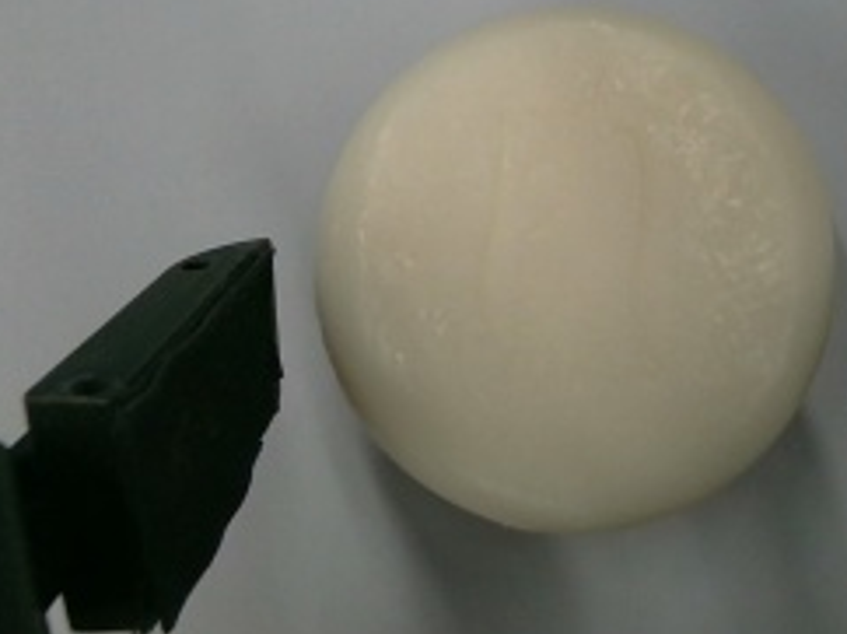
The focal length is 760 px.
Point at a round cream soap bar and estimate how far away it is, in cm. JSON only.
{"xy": [579, 232], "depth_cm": 9.2}
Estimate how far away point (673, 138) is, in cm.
9.3
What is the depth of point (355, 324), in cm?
9.4
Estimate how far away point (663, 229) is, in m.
0.091
